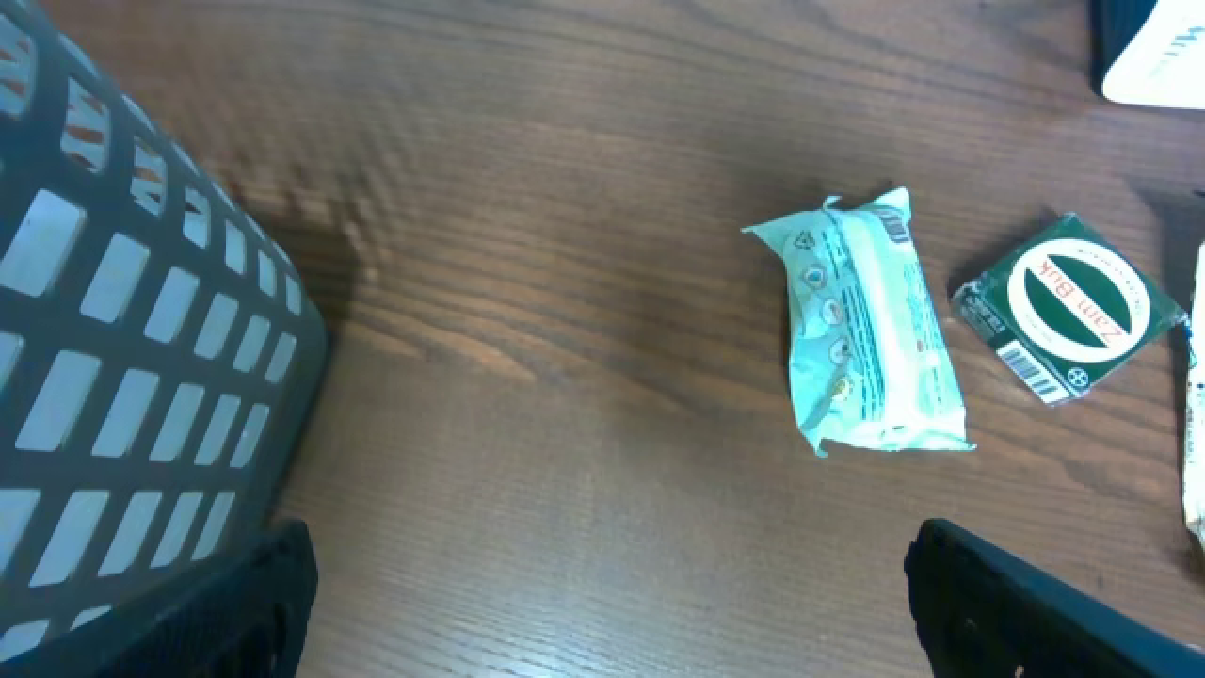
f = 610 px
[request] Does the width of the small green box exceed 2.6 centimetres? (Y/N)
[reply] Y.
